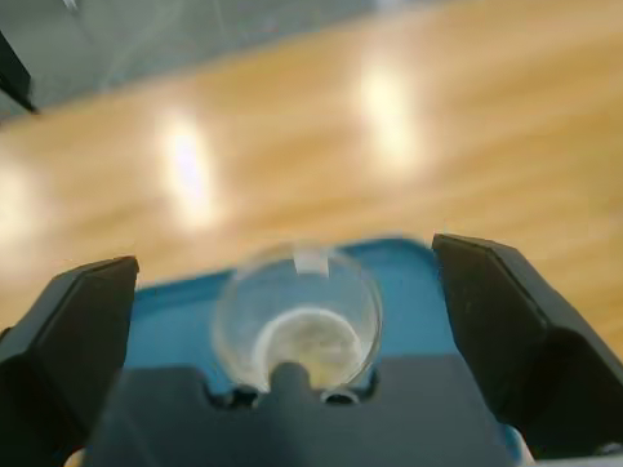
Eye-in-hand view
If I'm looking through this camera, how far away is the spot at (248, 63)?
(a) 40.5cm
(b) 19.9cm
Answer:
a
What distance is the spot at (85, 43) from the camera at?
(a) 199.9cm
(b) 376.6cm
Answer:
a
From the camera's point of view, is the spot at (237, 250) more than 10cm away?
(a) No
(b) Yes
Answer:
b
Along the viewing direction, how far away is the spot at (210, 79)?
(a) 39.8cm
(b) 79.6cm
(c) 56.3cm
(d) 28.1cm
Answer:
a
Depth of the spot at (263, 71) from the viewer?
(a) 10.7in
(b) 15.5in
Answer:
b
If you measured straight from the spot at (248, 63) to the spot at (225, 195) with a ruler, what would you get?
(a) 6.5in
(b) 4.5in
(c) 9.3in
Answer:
a
